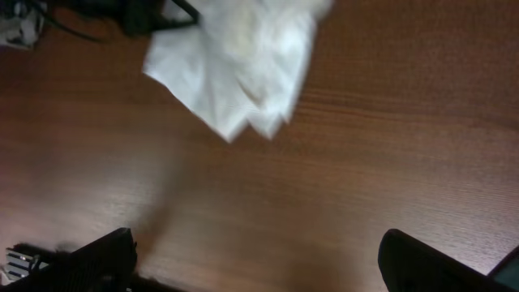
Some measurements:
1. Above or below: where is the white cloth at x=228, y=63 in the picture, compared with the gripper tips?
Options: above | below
above
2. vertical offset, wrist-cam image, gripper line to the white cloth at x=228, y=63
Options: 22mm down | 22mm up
22mm up
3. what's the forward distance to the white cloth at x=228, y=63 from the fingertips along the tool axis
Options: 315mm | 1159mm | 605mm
315mm
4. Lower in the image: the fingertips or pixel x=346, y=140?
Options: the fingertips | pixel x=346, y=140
the fingertips
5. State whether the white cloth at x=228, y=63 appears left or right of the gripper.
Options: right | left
left
